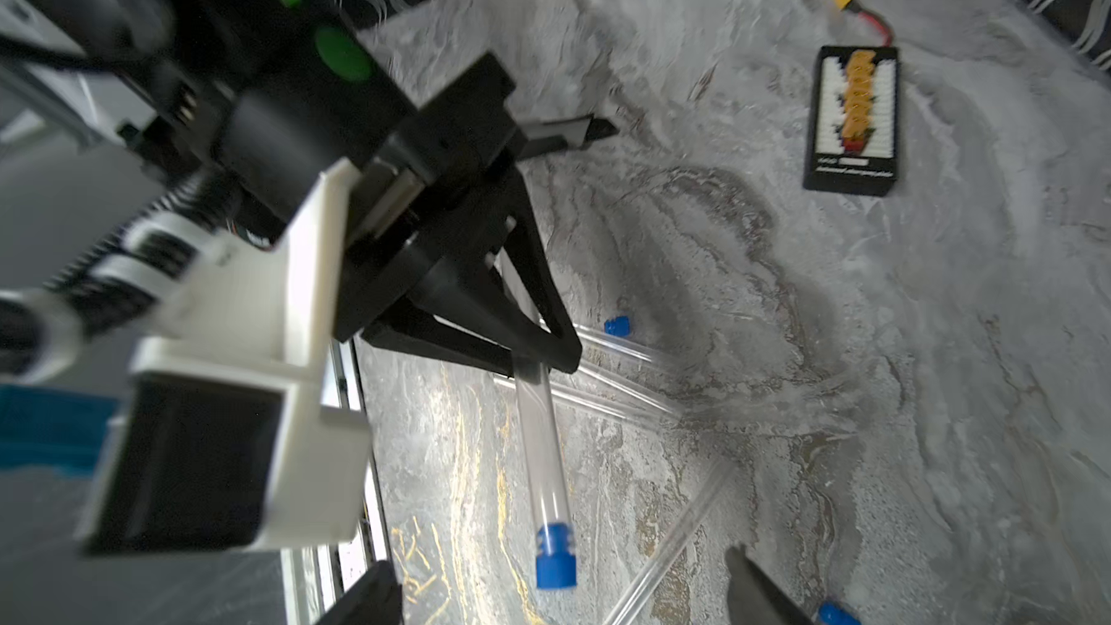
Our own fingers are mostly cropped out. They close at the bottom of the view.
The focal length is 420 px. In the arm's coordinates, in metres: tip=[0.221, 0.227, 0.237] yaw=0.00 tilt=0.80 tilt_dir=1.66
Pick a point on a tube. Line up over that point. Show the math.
Tube: at (637, 594)
Going straight down, the gripper lands at: (599, 532)
Offset right in the picture: about 0.026 m
Offset up in the picture: about -0.038 m
Picture right, in the arm's axes = (cos(yaw), sin(yaw)) = (cos(0.00), sin(0.00)) = (1.000, 0.000)
Picture up, in the arm's axes = (-sin(yaw), cos(yaw)) = (0.000, 1.000)
Move = offset right * picture right + offset up * picture up = 0.026 * (1.000, 0.000) + (-0.038) * (0.000, 1.000) = (0.026, -0.038) m
New position = tip + move = (0.221, 0.227) + (0.026, -0.038) = (0.247, 0.189) m
Distance to move = sqrt(0.026^2 + (-0.038)^2) = 0.046 m
Lined up before the move (within 0.02 m)? 0.046 >= 0.02, so no
